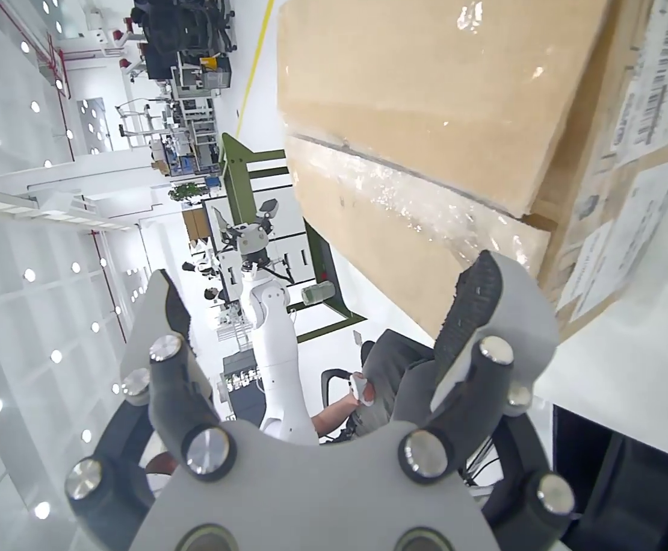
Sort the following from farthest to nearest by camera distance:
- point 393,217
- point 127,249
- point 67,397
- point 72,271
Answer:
point 127,249, point 72,271, point 67,397, point 393,217

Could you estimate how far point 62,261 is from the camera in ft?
16.147

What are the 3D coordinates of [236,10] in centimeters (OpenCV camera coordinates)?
(-104.8, -280.4, 266.9)

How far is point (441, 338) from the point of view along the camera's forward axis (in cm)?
8.9

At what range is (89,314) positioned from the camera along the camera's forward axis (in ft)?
17.514

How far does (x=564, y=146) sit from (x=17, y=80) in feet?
24.989

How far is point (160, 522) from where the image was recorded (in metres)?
0.048

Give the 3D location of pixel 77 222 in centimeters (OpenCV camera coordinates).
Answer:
(-507.0, -102.9, 523.8)

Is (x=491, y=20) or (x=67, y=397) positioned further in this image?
(x=67, y=397)

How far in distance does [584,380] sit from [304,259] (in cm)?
177.8

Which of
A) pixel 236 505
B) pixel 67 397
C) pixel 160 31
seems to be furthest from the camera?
pixel 67 397

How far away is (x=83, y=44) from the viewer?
477.4cm

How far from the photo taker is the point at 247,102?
322.5cm

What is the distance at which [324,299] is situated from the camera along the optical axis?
1273 millimetres

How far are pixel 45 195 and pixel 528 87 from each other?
6555 mm

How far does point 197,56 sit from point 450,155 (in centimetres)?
450.7

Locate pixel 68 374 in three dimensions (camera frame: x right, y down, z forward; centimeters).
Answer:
(-450.8, 168.5, 460.5)

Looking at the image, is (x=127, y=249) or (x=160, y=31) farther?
(x=127, y=249)

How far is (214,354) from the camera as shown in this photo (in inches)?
238.60

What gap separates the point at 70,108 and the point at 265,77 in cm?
554.9

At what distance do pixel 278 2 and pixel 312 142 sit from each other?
2.375 metres

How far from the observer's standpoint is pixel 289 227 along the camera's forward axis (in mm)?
1950

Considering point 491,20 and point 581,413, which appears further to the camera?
point 581,413
